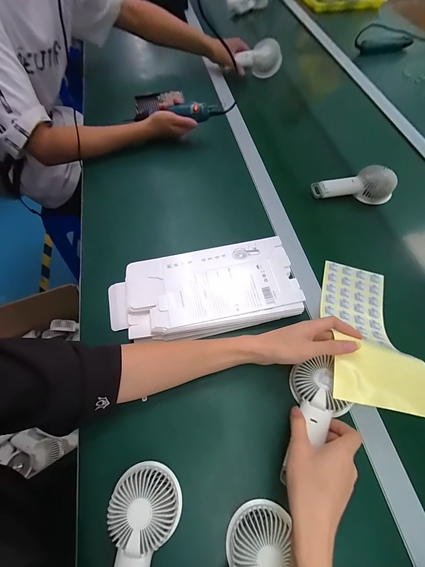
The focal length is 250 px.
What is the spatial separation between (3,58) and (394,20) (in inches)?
55.89

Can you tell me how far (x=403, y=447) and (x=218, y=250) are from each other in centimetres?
76.6

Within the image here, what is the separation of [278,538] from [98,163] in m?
0.790

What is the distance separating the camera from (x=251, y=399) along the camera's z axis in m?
0.376

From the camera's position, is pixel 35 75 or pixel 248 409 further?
pixel 35 75

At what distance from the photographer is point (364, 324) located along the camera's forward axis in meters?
0.438

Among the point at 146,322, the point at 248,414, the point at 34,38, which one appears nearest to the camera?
the point at 248,414

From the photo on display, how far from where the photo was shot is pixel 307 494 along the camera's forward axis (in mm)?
259

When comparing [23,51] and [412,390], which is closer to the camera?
[412,390]

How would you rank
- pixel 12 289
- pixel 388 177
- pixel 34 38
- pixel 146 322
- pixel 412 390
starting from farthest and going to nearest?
pixel 12 289
pixel 34 38
pixel 388 177
pixel 146 322
pixel 412 390

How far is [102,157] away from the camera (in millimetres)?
642

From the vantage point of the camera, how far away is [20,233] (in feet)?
4.503

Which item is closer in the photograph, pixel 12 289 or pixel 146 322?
pixel 146 322

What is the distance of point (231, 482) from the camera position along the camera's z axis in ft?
1.098

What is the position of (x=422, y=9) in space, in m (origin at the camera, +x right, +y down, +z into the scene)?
(0.870, -1.134, 1.120)

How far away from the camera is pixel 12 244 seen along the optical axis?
1.371 m

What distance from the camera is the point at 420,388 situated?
0.309 metres

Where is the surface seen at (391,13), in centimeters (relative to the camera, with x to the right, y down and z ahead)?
(71.7, -108.4, 108.1)

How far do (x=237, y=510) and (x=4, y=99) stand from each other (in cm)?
83.7

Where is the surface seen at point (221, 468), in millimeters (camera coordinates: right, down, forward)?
(12, 263, 345)

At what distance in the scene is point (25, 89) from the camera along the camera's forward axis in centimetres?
54.4

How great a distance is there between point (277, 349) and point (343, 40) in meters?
1.522

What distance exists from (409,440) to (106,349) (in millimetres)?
852
